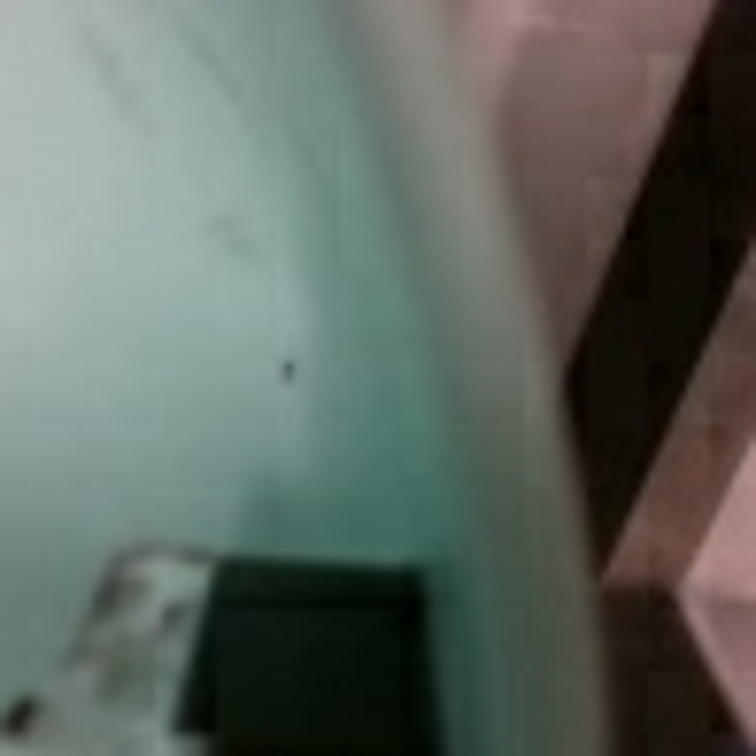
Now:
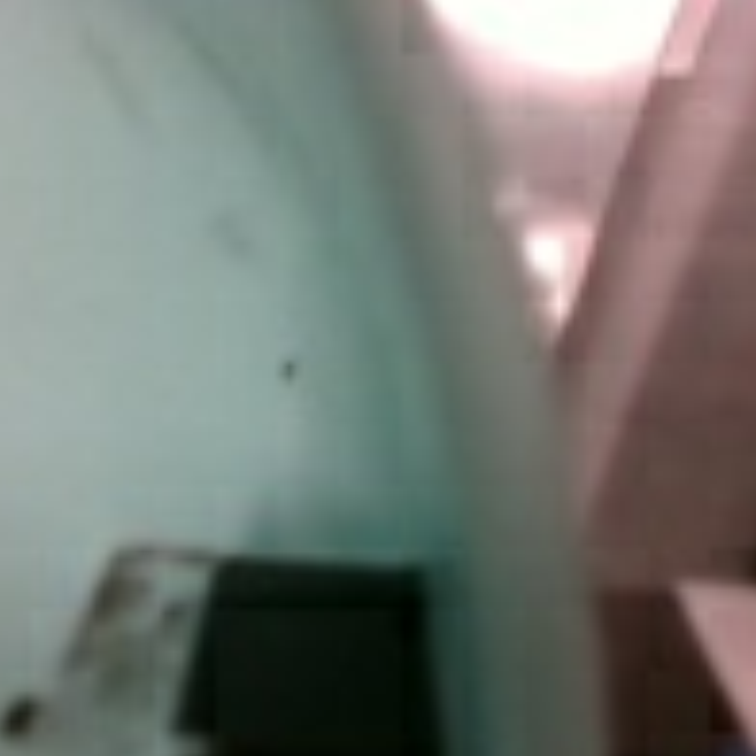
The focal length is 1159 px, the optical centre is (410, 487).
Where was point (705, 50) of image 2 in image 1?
out of view
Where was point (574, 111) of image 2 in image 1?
out of view
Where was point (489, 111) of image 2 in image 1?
out of view
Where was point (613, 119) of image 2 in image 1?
out of view
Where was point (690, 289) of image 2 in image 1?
out of view
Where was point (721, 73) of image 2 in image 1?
out of view
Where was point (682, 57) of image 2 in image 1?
out of view
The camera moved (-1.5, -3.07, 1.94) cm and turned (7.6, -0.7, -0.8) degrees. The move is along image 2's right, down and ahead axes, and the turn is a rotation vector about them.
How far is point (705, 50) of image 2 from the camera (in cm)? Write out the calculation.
Same point in image 1: out of view, so can't triangulate
Estimated depth ≈ 15.0 cm
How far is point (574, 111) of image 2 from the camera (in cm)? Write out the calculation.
Same point in image 1: out of view, so can't triangulate
Estimated depth ≈ 11.3 cm
